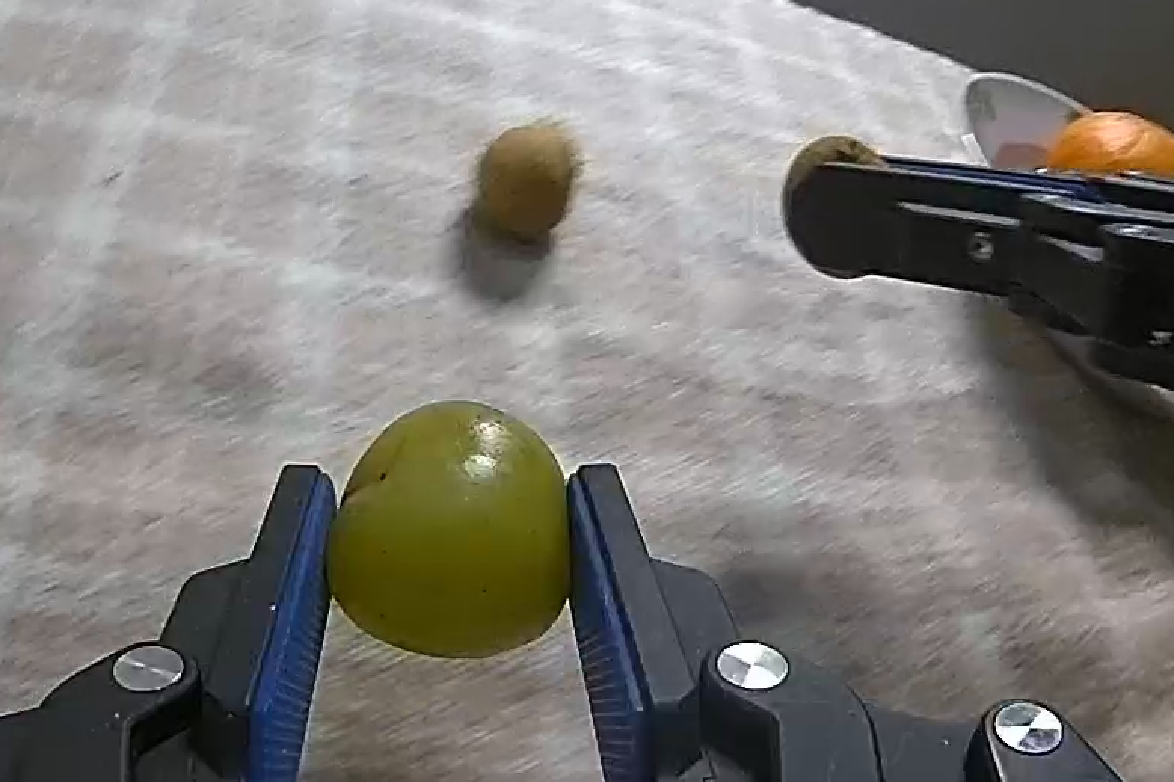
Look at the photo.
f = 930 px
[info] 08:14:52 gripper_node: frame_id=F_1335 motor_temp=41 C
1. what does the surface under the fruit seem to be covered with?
some kind of fabric
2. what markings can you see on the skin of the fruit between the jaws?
it has a few tiny dark specks on its smooth, shiny skin.
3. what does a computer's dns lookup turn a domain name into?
an ip address
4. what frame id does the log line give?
the log line gives the frame id as F_1335.
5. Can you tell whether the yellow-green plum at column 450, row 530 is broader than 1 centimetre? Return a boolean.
true
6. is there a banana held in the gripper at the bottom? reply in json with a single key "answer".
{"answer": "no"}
